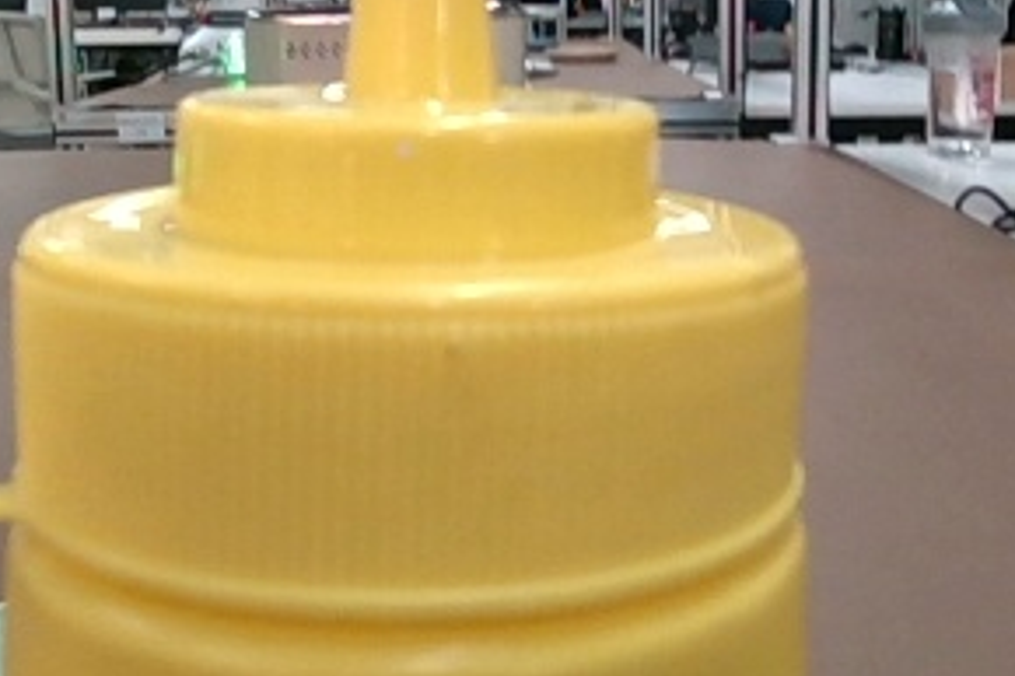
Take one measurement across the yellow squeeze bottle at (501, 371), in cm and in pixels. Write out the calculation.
Real size ~ 5.3 cm
Opposite edges: (19, 371), (799, 371)
Size in pixels = 799 - 19 = 780 px
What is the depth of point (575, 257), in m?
0.089
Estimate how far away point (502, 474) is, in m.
0.081
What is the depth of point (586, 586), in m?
0.083
